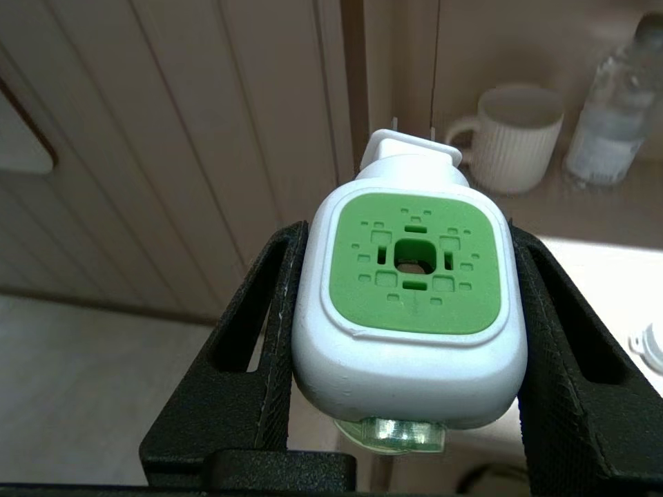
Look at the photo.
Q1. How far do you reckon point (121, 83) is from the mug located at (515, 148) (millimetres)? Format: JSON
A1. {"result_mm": 603}

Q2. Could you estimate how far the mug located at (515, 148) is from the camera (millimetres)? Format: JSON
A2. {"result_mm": 470}

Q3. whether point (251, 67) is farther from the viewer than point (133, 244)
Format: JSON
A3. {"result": false}

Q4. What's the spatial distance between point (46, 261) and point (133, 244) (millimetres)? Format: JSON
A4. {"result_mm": 394}

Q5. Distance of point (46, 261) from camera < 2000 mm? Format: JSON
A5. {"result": true}

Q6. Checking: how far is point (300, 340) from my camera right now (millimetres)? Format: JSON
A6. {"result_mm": 92}

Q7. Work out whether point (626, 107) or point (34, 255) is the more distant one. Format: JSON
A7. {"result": "point (34, 255)"}

